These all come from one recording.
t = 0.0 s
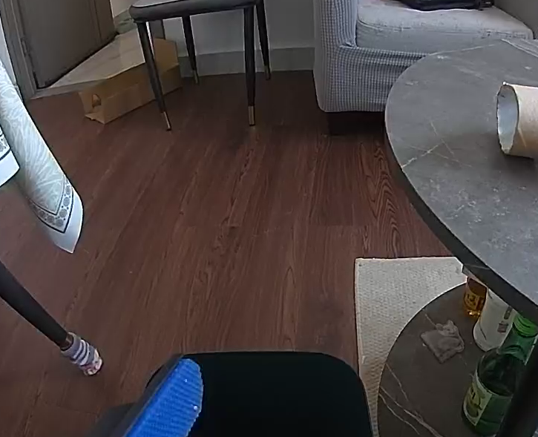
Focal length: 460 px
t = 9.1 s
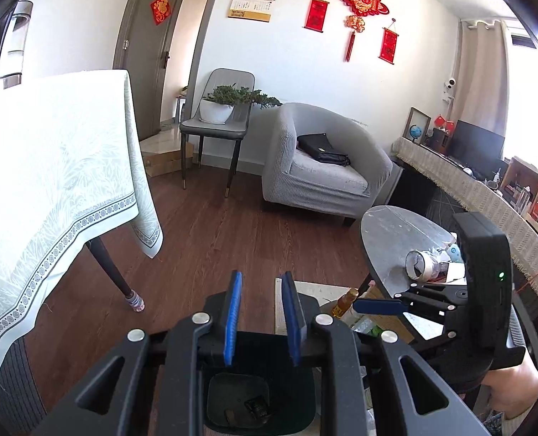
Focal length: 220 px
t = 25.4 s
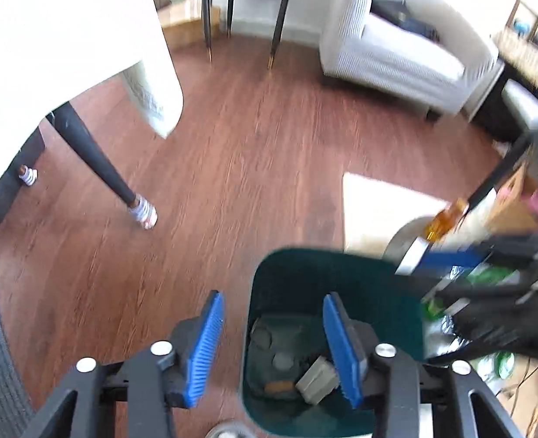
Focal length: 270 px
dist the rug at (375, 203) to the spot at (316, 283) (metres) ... 0.448
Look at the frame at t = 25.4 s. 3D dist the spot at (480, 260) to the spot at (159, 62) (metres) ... 0.410
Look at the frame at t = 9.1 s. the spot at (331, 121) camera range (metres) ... 1.465
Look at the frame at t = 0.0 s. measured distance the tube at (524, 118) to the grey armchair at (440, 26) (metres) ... 0.958
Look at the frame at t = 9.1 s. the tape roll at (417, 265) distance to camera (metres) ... 0.297
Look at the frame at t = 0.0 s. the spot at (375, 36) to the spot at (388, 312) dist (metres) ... 0.688
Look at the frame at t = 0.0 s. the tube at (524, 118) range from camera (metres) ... 0.217
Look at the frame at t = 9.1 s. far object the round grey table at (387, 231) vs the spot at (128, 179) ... round grey table at (387, 231)
